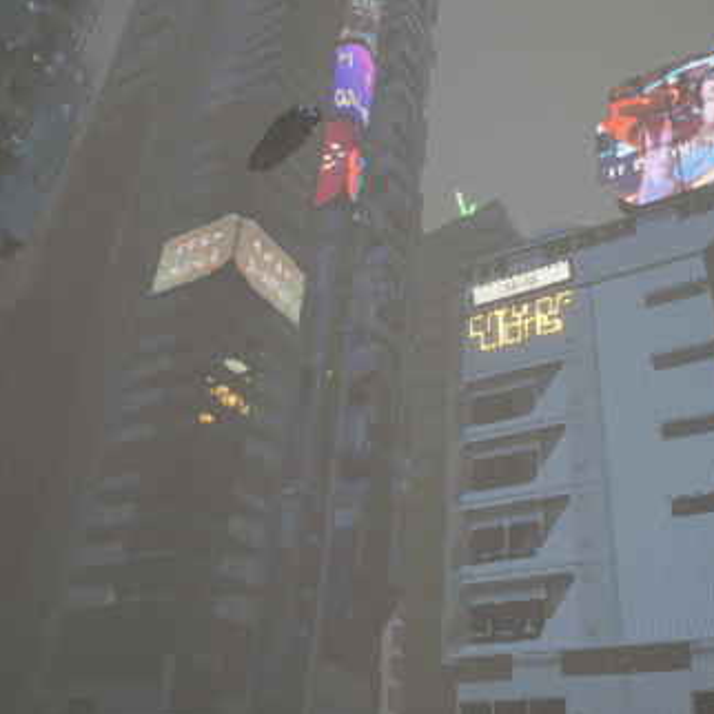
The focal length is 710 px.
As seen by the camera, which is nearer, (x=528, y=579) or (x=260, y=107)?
(x=528, y=579)

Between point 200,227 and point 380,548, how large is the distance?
101ft

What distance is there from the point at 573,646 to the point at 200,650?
24.4 meters

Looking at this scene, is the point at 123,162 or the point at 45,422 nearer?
the point at 45,422

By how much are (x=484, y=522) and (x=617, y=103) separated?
141 ft

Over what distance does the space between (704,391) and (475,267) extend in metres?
25.8

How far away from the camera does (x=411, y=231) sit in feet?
244

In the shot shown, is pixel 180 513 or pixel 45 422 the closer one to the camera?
pixel 180 513

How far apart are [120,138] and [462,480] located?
146ft

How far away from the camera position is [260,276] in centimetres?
6233

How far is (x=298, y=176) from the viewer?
231 ft

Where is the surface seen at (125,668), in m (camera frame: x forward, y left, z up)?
(42.55, 13.49, -18.60)

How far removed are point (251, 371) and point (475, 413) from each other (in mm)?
18691

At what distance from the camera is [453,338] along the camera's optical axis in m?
68.9

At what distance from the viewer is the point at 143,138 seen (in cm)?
7175

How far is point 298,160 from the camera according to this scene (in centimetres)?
7133

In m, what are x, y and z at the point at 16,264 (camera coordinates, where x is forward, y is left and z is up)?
(83.79, 35.48, 9.16)

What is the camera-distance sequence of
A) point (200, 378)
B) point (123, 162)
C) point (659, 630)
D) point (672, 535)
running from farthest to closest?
point (123, 162)
point (200, 378)
point (672, 535)
point (659, 630)

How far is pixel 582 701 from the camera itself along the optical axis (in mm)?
42096

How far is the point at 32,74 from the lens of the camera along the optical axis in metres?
48.2

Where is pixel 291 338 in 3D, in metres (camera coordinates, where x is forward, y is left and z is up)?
(62.75, 5.15, 1.32)

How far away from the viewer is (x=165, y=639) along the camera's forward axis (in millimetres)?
43294

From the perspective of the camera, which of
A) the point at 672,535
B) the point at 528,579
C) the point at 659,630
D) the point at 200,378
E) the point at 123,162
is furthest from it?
the point at 123,162
